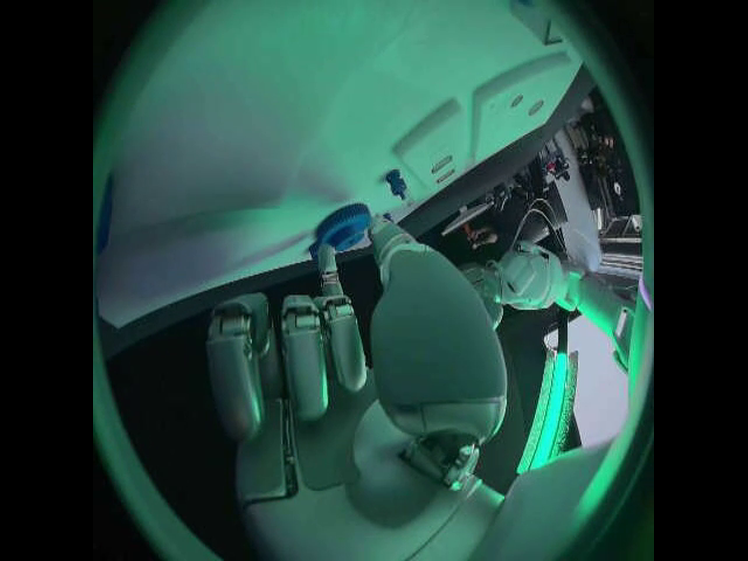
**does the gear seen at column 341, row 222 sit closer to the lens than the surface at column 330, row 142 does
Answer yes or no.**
no

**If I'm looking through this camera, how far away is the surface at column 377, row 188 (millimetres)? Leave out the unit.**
137

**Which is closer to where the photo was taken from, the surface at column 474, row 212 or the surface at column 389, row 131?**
surface at column 389, row 131

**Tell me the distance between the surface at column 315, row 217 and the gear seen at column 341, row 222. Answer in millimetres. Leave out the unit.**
23

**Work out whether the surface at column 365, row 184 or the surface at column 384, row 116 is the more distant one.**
surface at column 365, row 184

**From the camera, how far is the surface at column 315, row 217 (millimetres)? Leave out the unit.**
127

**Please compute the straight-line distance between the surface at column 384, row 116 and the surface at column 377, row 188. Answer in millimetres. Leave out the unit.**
74

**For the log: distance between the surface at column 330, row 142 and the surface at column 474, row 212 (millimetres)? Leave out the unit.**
1569

